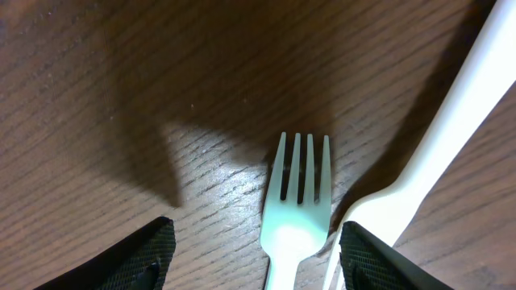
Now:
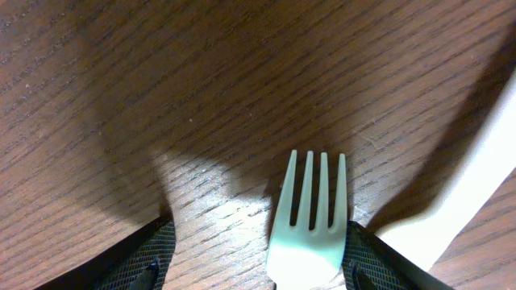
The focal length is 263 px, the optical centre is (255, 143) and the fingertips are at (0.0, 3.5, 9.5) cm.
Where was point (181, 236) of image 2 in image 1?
[183, 214]
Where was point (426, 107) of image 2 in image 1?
[398, 93]
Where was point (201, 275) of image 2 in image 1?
[201, 251]
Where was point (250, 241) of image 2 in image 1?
[245, 218]
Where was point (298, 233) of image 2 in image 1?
[288, 209]
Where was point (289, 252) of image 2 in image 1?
[280, 229]
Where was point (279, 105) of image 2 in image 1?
[270, 93]
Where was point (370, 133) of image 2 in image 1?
[350, 117]
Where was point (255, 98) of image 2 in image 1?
[249, 86]
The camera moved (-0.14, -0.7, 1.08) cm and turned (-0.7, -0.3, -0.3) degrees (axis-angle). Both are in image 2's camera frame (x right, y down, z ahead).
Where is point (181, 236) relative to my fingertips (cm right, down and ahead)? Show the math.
Match in image 1: (183, 214)
Lens distortion: small
Corrected for the turn = (183, 214) rotated by (0.7, 0.3, 0.3) degrees = (184, 210)
Shift in y = 210 − 236 = -26 px
Pixels from centre = 210 − 143 = 67 px
Depth = (focal length × move down − pixels from centre × move ahead) ÷ shift = (263 × (-0.7) − 67 × 1.08) ÷ (-26) = (-184.1 − 72.36) ÷ (-26) = -256.46 ÷ (-26) = 9.9 cm
Right of the camera = (x − centre x) × depth ÷ focal length = (181 − 255) × 9.9 ÷ 263 = -2.8 cm
Down from the camera = (y − centre y) × depth ÷ focal length = (236 − 143) × 9.9 ÷ 263 = 3.5 cm
From the fingertips = (right, down, depth) − fingertips = (-2.8, 3.5, 9.9) − (0.0, 3.5, 9.5) = (-2.8, 0.0, 0.4) cm
Between the fingers? maybe
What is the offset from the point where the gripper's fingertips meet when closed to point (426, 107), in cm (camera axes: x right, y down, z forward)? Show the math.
Match in image 1: (398, 93)
Lens distortion: small
Corrected for the turn = (398, 93) rotated by (0.7, 0.3, 0.3) degrees = (400, 90)
Shift in x = 400 − 426 = -26 px
Pixels from centre = 400 − 255 = 145 px
Depth = (focal length × move right − pixels from centre × move ahead) ÷ shift = (263 × (-0.14) − 145 × 1.08) ÷ (-26) = (-36.82 − 156.6) ÷ (-26) = -193.42 ÷ (-26) = 7.4 cm
Right of the camera = (x − centre x) × depth ÷ focal length = (426 − 255) × 7.4 ÷ 263 = 4.8 cm
Down from the camera = (y − centre y) × depth ÷ focal length = (107 − 143) × 7.4 ÷ 263 = -1.0 cm
From the fingertips = (right, down, depth) − fingertips = (4.8, -1.0, 7.4) − (0.0, 3.5, 9.5) = (4.8, -4.5, -2.1) cm
Between the fingers? no
